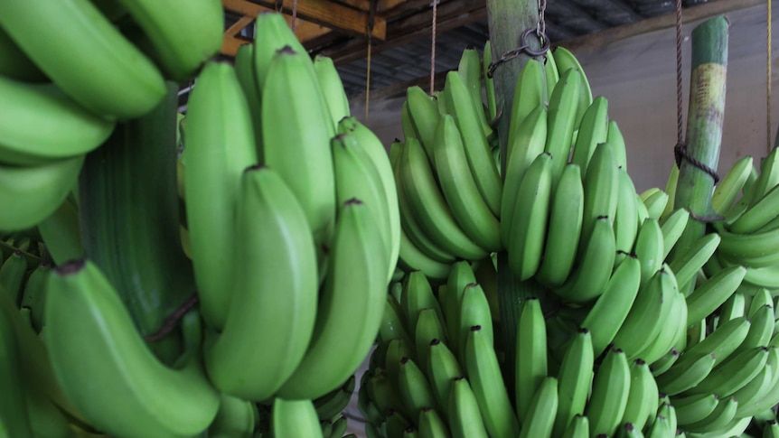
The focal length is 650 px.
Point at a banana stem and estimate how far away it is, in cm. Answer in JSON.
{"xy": [704, 124], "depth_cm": 103.1}
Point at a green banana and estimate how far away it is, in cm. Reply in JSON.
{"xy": [215, 181], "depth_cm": 40.8}
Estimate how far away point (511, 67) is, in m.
0.864
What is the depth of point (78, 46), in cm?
36.6
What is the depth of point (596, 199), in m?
0.708
